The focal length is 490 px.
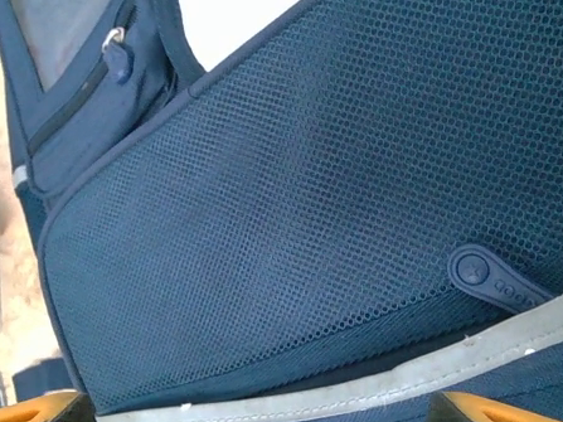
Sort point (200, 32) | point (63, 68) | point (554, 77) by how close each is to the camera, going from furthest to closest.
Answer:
point (63, 68)
point (200, 32)
point (554, 77)

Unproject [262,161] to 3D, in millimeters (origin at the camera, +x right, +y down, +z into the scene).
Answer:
(-6, -16, 162)

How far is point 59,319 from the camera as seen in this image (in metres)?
0.224

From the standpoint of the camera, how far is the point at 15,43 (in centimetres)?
27.6

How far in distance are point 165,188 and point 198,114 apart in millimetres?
31

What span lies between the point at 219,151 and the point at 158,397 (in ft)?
0.334

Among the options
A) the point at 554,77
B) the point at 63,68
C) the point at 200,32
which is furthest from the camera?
the point at 63,68

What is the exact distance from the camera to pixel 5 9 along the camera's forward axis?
281 mm

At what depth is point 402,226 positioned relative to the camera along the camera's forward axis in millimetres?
138

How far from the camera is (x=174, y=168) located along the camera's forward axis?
0.596 feet

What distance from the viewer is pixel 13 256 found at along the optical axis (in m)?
0.400

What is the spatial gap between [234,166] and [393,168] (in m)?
0.055

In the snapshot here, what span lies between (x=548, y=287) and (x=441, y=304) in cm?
2.6

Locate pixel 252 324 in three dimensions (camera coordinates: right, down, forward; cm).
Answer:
(-1.0, 3.9, 16.6)

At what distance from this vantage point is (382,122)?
0.466 feet

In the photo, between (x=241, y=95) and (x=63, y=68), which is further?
(x=63, y=68)

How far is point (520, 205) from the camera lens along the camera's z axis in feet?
0.409

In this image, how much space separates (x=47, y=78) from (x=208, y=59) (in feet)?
0.423

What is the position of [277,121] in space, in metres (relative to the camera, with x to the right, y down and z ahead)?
(-0.001, -0.028, 0.158)

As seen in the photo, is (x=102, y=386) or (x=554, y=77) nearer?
(x=554, y=77)

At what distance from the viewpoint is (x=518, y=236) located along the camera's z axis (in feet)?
0.411

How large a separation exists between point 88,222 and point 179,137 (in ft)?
0.200

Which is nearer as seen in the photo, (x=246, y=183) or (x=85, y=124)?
(x=246, y=183)
